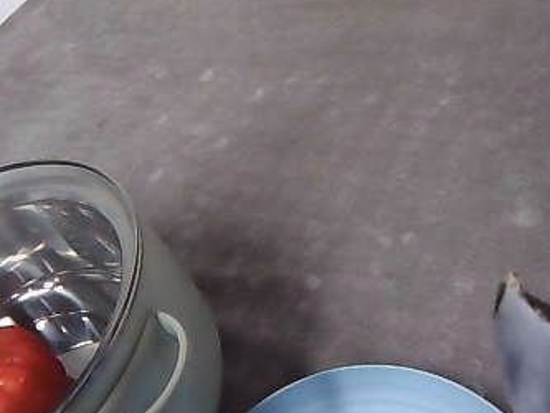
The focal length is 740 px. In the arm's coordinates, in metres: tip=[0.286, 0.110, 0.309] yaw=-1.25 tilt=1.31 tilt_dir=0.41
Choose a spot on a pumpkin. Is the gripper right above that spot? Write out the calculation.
Pumpkin: pixel (10, 382)
Where the gripper would land: below the picture
Offset right in the picture: about -0.192 m
Offset up in the picture: about 0.164 m
Picture right, in the arm's axes = (cos(yaw), sin(yaw)) = (cos(-1.25), sin(-1.25)) = (0.315, -0.949)
Picture up, in the arm's axes = (-sin(yaw), cos(yaw)) = (0.949, 0.315)
Move = offset right * picture right + offset up * picture up = -0.192 * (0.315, -0.949) + 0.164 * (0.949, 0.315) = (0.095, 0.234) m
Target = tip + move = (0.286, 0.110) + (0.095, 0.234) = (0.381, 0.344) m
Length of the move = sqrt(0.095^2 + 0.234^2) = 0.253 m
Lined up (within 0.02 m)? 0.253 >= 0.02, so no
